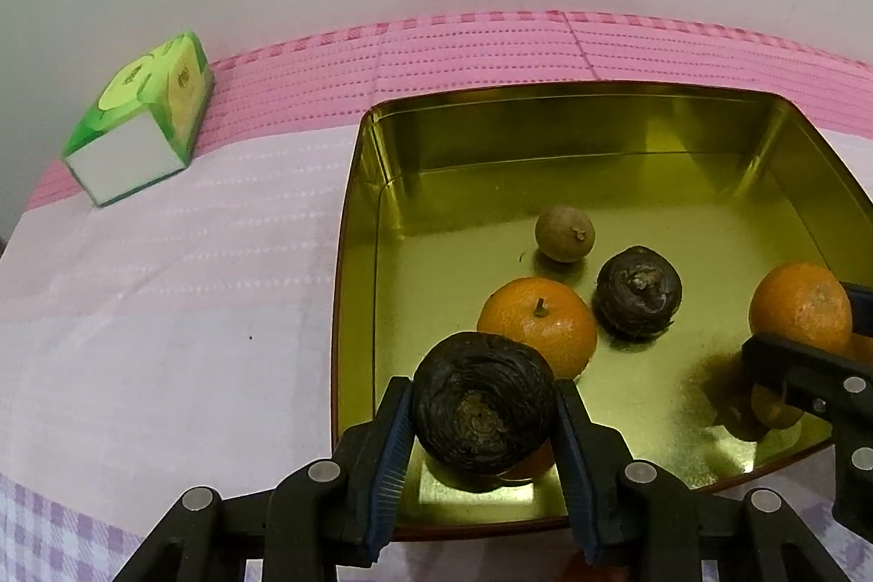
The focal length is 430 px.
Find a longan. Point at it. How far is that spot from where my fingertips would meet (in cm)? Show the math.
Where the fingertips would meet: pixel (476, 388), depth ≈ 13.1 cm
Longan: pixel (564, 234), depth ≈ 17.3 cm
Forward = object depth - fingertip depth = 17.3 - 13.1 = 4.2 cm
Right of the fingertips ≈ 3.6 cm
Down from the fingertips ≈ -5.2 cm
Distance = √(forward² + right² + down²) = √(4.2² + 3.6² + (-5.2)²) = 7.6 cm
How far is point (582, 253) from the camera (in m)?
0.177
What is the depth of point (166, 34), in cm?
30.5
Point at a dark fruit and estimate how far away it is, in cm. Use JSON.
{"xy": [640, 301], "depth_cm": 15.6}
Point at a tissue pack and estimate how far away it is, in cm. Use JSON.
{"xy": [142, 118], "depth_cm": 20.8}
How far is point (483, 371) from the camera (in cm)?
10.6
